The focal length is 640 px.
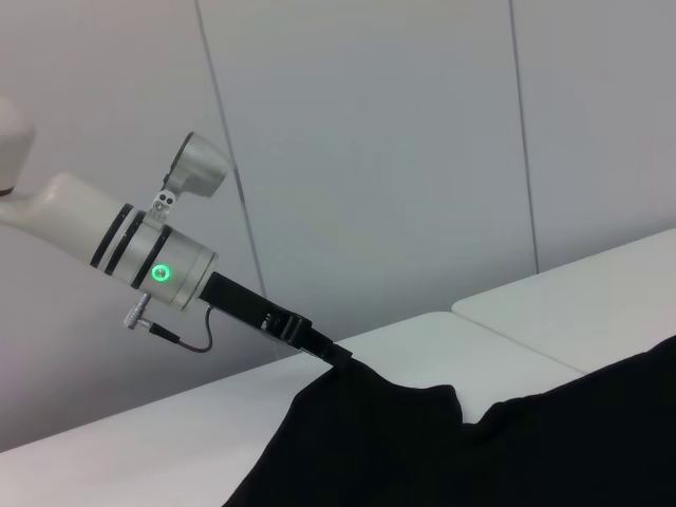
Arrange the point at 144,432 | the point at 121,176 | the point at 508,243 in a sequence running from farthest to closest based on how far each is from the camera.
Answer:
the point at 508,243 > the point at 121,176 > the point at 144,432

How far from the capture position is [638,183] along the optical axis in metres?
0.931

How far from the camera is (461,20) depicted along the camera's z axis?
796 millimetres

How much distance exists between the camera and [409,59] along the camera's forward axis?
0.792 meters

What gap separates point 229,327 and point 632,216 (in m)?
0.599

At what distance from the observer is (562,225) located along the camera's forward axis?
912 mm

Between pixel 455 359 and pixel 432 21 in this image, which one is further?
pixel 432 21

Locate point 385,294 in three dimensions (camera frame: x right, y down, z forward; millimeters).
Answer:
(55, 52, 860)

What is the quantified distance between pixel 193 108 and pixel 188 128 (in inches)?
0.95

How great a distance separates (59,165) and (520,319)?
551mm

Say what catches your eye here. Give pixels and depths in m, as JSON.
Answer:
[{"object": "black shirt", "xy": [474, 453], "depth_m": 0.487}, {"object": "grey wall", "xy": [423, 160], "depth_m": 0.829}]

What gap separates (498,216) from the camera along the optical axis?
34.59 inches

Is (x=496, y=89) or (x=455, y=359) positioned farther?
(x=496, y=89)

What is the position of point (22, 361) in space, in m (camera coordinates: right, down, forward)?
(-0.377, 0.125, 0.759)

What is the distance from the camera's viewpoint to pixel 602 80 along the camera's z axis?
87.2 cm

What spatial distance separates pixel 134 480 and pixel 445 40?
60.2 cm

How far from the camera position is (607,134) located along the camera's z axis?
89.5 cm

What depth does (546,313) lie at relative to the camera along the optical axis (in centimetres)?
73.3
